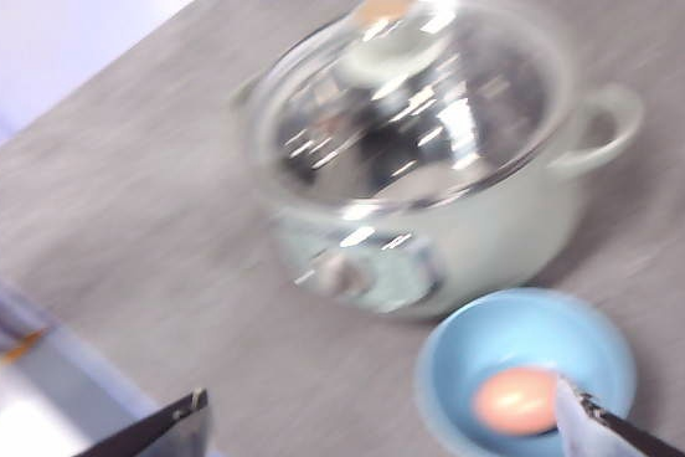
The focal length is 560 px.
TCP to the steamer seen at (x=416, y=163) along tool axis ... 40.9 cm
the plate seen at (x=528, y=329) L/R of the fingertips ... Right
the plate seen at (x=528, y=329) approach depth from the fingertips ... 23.5 cm
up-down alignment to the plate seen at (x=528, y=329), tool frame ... 8.8 cm down
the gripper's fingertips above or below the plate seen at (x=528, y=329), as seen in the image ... Below
